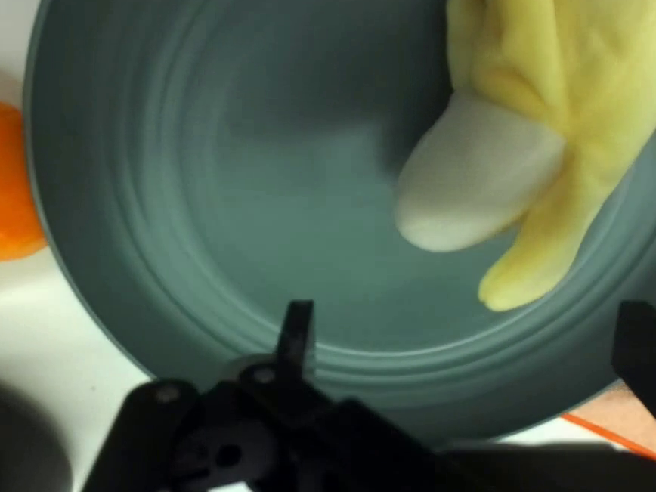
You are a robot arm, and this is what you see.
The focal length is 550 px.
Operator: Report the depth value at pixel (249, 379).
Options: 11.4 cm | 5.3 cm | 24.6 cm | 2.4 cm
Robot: 11.4 cm
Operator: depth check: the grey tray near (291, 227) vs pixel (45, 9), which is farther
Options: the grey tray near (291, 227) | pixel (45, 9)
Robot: the grey tray near (291, 227)
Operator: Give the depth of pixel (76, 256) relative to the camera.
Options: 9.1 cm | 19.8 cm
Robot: 19.8 cm
